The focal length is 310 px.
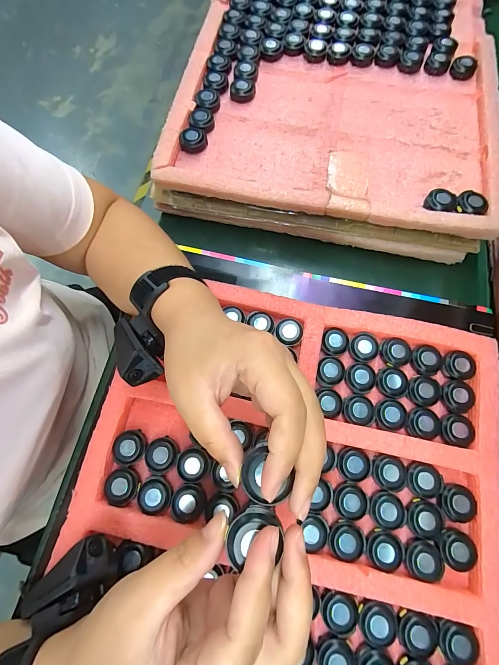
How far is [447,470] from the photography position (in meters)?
0.282

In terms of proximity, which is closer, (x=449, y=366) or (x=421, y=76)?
(x=449, y=366)

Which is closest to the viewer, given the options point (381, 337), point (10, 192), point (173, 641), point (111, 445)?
point (173, 641)

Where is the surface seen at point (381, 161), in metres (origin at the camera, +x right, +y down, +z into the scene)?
(0.152, -0.196, 0.339)

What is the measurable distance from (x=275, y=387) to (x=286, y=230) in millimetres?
264

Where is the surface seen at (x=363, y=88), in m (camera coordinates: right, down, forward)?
(0.149, -0.316, 0.381)

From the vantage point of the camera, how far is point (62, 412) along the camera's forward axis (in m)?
0.334

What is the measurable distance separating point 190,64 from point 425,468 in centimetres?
52.6

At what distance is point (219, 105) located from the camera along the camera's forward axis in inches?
14.44

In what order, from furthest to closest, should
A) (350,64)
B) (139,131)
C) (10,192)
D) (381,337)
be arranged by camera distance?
(139,131), (350,64), (381,337), (10,192)

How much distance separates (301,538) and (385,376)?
0.190 meters

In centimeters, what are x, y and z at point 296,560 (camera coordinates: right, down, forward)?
(2.3, 10.8, 14.8)

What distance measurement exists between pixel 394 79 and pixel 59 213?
1.425 feet

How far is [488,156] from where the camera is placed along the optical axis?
1.070 ft

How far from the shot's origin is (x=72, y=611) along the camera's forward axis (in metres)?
0.207

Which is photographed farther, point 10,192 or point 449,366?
point 449,366

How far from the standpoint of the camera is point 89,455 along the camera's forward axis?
0.277 metres

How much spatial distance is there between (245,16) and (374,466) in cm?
58.5

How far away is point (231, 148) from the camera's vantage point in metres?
0.349

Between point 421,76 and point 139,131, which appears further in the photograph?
point 139,131

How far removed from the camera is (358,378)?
11.61 inches

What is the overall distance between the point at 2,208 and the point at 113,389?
0.549ft

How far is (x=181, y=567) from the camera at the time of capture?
0.497 feet
